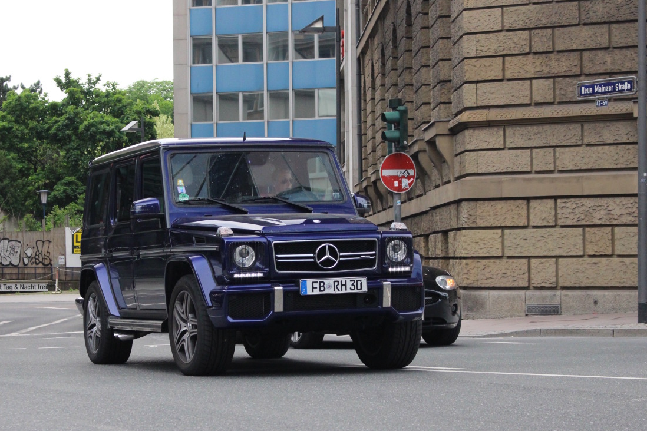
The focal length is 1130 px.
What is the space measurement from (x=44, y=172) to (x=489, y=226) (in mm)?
55884

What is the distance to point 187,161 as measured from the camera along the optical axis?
9981 millimetres

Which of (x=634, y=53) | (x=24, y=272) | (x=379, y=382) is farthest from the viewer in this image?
(x=24, y=272)

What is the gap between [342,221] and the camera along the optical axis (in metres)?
9.00

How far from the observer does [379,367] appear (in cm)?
959

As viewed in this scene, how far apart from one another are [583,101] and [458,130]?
2.26 metres

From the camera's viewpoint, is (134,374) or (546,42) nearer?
(134,374)

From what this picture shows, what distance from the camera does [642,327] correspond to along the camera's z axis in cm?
1531

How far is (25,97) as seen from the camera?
232ft

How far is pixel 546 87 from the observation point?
64.3 feet

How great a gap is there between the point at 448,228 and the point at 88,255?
1047 centimetres

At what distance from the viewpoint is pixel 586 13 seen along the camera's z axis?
19.6 meters

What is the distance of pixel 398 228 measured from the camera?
9.23 m

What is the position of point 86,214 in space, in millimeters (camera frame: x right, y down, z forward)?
(-2506, -16, 11955)

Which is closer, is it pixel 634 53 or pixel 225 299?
pixel 225 299

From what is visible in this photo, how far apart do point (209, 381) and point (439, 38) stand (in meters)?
14.5

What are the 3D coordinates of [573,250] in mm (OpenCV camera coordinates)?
(4243, 597, 19313)

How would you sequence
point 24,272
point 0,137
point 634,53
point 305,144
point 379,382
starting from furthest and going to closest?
1. point 0,137
2. point 24,272
3. point 634,53
4. point 305,144
5. point 379,382

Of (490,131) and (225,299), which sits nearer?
(225,299)

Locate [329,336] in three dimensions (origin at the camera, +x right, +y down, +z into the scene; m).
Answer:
(0.08, 1.72, 16.06)

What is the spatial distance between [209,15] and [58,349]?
39.7 m

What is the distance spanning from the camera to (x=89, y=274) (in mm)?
11583

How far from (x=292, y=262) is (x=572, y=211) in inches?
459
